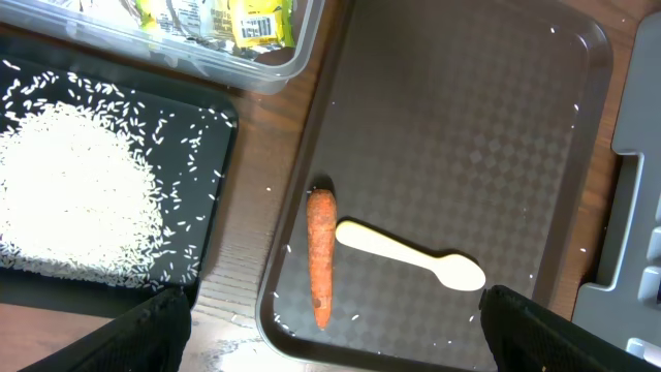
The smooth yellow spoon at [408, 256] is positioned to the gripper's right.
The forward offset of the smooth yellow spoon at [408, 256] from the gripper's fingertips along the tool axis is 20 cm.
Counting only the direction the gripper points, the tapered carrot at [321, 253] is ahead of the jaw tips by 17 cm.
Compared with the fingertips, the tapered carrot at [321, 253] sits off to the side by 1 cm left.
